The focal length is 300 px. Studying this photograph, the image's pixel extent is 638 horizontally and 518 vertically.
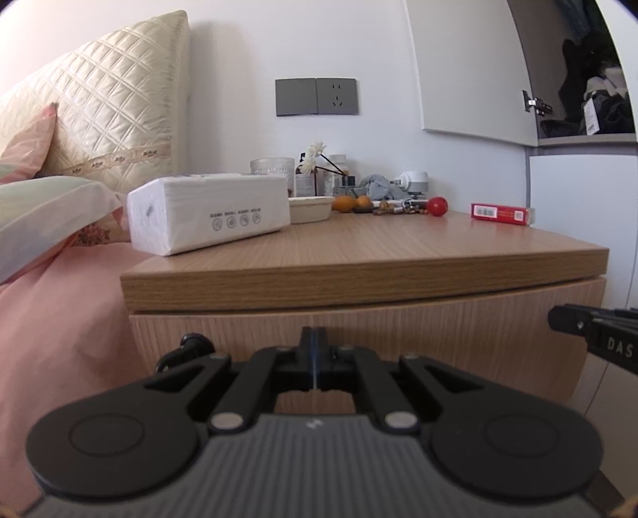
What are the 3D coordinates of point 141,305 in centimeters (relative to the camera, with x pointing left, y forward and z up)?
(11.2, 16.3, -2.6)

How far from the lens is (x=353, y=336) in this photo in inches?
6.70

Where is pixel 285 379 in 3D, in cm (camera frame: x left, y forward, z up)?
(1.1, 9.7, -4.0)

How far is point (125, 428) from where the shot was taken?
0.048m

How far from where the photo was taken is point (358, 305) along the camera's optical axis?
0.173 m

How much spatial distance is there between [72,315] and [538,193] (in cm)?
90.5

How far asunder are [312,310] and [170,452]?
0.130 metres

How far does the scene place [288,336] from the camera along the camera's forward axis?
173 mm

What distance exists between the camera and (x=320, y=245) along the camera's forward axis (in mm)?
213

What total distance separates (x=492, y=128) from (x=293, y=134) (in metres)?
0.471

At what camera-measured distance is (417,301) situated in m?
0.172

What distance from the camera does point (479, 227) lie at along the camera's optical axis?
27.8cm

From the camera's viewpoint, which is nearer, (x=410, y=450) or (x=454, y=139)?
(x=410, y=450)

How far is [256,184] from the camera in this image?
0.254 m

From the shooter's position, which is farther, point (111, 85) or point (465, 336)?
point (111, 85)

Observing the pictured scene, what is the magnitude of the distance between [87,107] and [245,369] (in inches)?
24.26

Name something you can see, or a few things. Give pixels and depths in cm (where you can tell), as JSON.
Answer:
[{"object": "wooden nightstand", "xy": [359, 243]}, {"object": "white tissue pack", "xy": [209, 213], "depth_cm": 21.7}, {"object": "red box", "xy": [501, 213], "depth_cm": 32.2}, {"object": "red ball", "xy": [438, 205], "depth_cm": 39.1}]

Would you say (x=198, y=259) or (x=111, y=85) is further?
(x=111, y=85)
